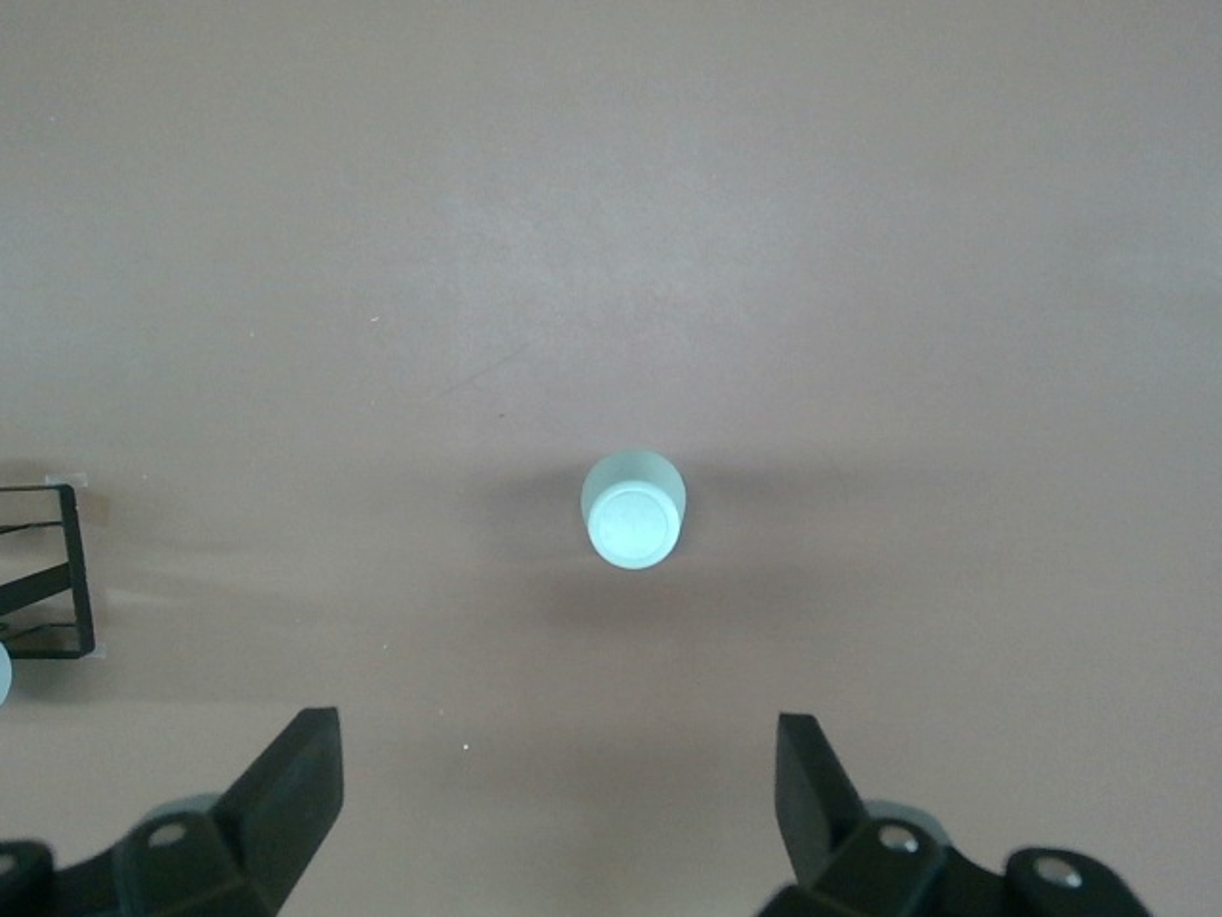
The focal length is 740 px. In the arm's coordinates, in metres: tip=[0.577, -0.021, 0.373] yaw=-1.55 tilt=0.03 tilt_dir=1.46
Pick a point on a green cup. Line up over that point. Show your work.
Green cup: pixel (636, 511)
Spot straight below the gripper: (605, 506)
Offset right in the picture ~ 0.019 m
Offset up in the picture ~ -0.003 m
Picture right, in the arm's axes = (cos(yaw), sin(yaw)) = (cos(-1.55), sin(-1.55)) = (0.021, -1.000)
Picture up, in the arm's axes = (-sin(yaw), cos(yaw)) = (1.000, 0.021)
Move = offset right * picture right + offset up * picture up = 0.019 * (0.021, -1.000) + (-0.003) * (1.000, 0.021) = (-0.003, -0.019) m
Target = tip + move = (0.577, -0.021) + (-0.003, -0.019) = (0.574, -0.040) m
Distance to move = sqrt((-0.003)**2 + (-0.019)**2) = 0.019 m
Lined up before the move (within 0.02 m)? 0.019 < 0.02, so yes
